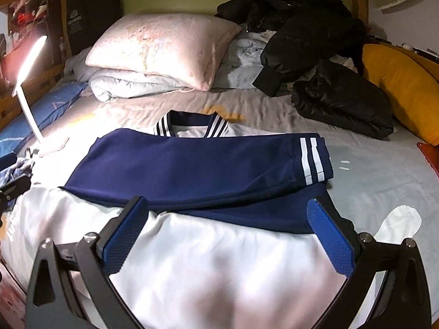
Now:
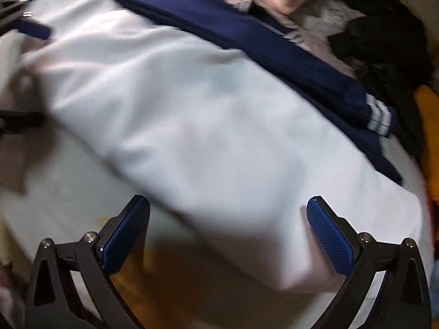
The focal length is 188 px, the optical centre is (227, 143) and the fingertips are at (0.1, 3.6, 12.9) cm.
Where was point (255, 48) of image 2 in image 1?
[184, 192]
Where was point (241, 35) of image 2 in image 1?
[170, 173]
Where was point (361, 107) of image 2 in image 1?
[286, 178]
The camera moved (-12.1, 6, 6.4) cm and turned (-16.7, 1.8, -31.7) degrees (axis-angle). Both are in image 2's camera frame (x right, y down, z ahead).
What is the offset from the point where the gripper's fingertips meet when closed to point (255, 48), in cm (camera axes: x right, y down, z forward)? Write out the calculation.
In image 1: (184, 192)
Lens distortion: large, but it has little effect on this depth
With the camera's turn undone = (184, 192) rotated by (16.7, -1.8, 31.7) degrees = (174, 108)
Parallax in x = 174 − 255 = -81 px
Pixels from centre = 174 − 227 = -53 px
Depth = (focal length × move right − pixels from centre × move ahead) / parallax = (188 × (-12.1) − (-53) × 6.4) / (-81) = (-2274.8 − (-339.2)) / (-81) = -1935.6 / (-81) = 23.9 cm
Right of the camera ≈ 3.9 cm
Down from the camera ≈ -13.4 cm
Offset = (right, down, depth) − fingertips = (3.9, -13.4, 23.9) − (0.1, 3.6, 12.9) = (3.8, -17.0, 11.0) cm
Between the fingers? no
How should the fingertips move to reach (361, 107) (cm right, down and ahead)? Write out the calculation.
In image 1: (286, 178)
Lens distortion: too large to triangulate
Estimated depth ≈ 20.6 cm
Right of the camera ≈ 18.4 cm
Down from the camera ≈ -4.9 cm
Offset = (right, down, depth) − fingertips = (18.4, -4.9, 20.6) − (0.1, 3.6, 12.9) = (18.3, -8.5, 7.7) cm
Between the fingers? no
